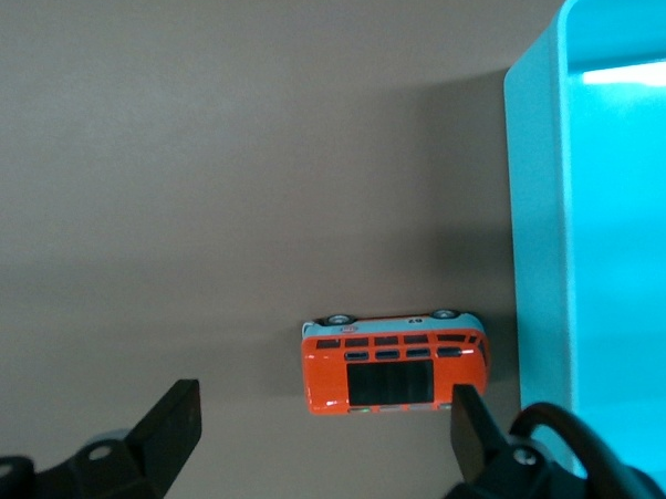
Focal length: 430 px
Seen from the wrist camera, the bus @ column 394, row 368 is offset from the fingertips by 3 centimetres right.
Aiming the end effector at the blue box @ column 537, row 235 requires, in the camera image, a move up.
Along the gripper's pointing direction, the blue box @ column 537, row 235 lies ahead of the fingertips by 7 centimetres.
The left/right gap between the gripper fingers and the blue box @ column 537, row 235 measures 11 centimetres right.
The distance between the lens and the bus @ column 394, row 368 is 25 centimetres.
